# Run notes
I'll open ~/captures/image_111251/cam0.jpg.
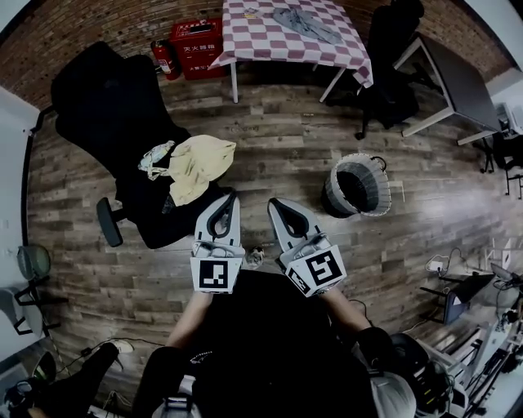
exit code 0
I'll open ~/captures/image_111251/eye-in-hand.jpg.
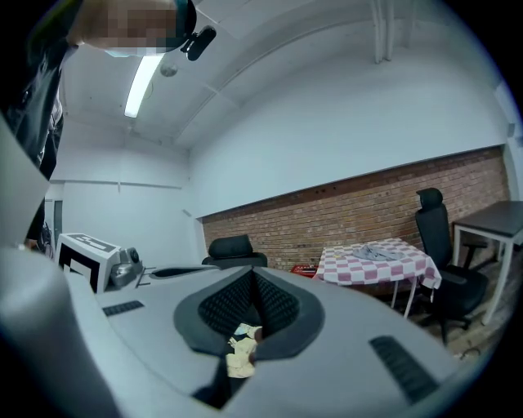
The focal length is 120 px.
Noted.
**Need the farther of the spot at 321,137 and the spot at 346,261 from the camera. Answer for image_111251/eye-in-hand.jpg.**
spot at 321,137

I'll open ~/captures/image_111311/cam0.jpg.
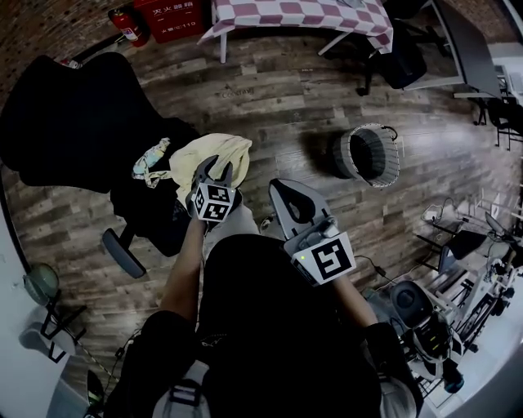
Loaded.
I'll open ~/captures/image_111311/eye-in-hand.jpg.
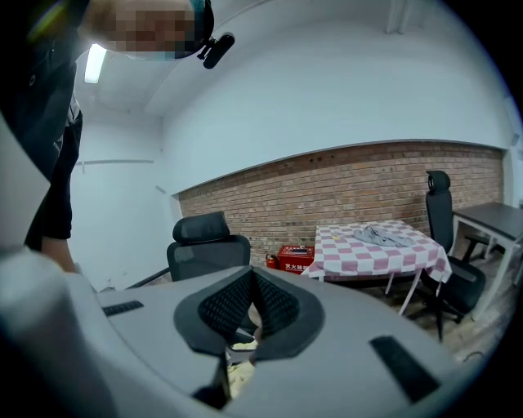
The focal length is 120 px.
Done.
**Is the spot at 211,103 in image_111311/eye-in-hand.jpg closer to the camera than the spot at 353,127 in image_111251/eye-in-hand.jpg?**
no

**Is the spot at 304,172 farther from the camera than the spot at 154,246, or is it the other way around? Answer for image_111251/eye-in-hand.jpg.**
spot at 154,246

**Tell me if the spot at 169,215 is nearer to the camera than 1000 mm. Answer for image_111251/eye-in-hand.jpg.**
no

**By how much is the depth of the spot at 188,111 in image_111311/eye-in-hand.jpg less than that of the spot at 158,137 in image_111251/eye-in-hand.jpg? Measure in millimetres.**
563

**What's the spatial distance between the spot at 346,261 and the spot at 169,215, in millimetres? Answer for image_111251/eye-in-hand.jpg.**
2661

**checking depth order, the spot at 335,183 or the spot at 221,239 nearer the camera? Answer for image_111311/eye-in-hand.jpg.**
spot at 221,239

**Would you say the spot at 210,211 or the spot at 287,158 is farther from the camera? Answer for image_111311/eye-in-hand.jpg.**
spot at 210,211

